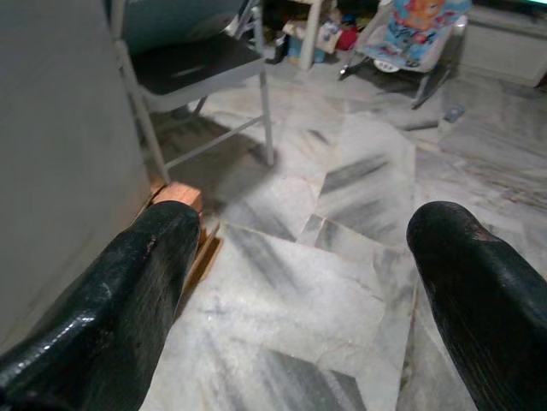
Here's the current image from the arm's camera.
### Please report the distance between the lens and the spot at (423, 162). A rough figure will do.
132 centimetres

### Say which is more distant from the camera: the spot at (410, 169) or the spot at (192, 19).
The spot at (410, 169)

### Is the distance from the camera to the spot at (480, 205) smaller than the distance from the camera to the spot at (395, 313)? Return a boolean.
False

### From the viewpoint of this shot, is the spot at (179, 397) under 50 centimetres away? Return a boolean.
False

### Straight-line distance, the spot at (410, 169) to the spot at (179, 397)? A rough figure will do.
105 centimetres

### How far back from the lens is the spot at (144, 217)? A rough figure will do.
8 centimetres

